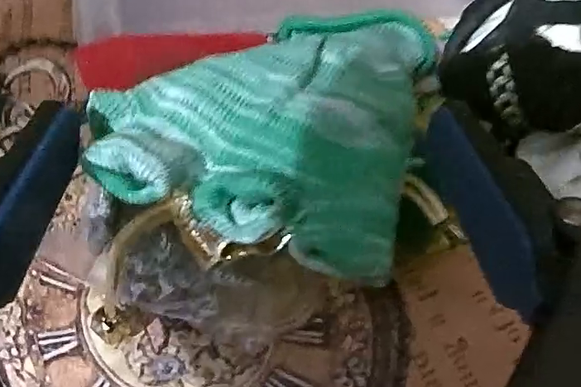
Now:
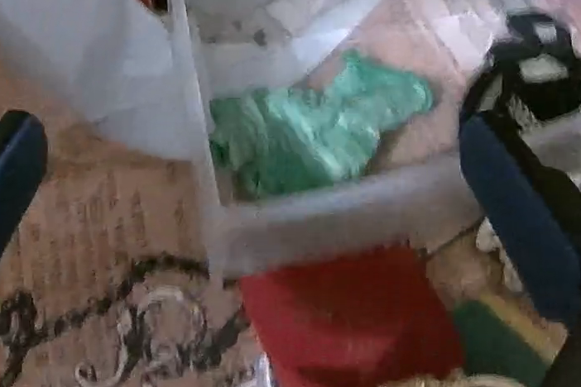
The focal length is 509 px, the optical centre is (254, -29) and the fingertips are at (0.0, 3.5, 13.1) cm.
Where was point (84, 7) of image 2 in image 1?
out of view
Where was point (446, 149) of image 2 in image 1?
out of view
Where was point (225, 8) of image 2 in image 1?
out of view
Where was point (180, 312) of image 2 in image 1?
[46, 83]
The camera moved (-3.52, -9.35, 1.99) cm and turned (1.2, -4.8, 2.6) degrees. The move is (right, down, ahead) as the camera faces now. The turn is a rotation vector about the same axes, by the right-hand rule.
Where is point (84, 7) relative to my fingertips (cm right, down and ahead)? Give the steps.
Match in image 1: out of view, so can't triangulate
Depth: about 25.7 cm
Right of the camera: about -8.9 cm
Down from the camera: about 1.9 cm
Offset = (right, down, depth) - fingertips = (-8.9, 1.9, 25.7) - (0.0, 3.5, 13.1) = (-8.9, -1.6, 12.6) cm
Between the fingers? no
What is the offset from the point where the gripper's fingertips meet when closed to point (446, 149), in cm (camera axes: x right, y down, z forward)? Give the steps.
Match in image 1: out of view, so can't triangulate
Depth: about 25.4 cm
Right of the camera: about 10.6 cm
Down from the camera: about 9.8 cm
Offset = (right, down, depth) - fingertips = (10.6, 9.8, 25.4) - (0.0, 3.5, 13.1) = (10.6, 6.3, 12.3) cm
Between the fingers? no
